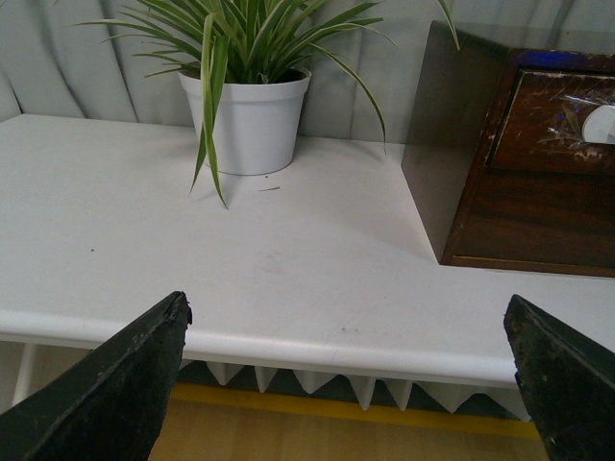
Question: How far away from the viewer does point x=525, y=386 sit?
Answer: Approx. 91 mm

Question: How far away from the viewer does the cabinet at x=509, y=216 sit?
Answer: Approx. 366 mm

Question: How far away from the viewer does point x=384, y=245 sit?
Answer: Approx. 438 mm

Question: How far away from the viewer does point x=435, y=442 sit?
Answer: Approx. 1038 mm

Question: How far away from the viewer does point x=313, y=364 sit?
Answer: Approx. 315 mm

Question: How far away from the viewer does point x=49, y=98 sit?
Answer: Approx. 727 mm

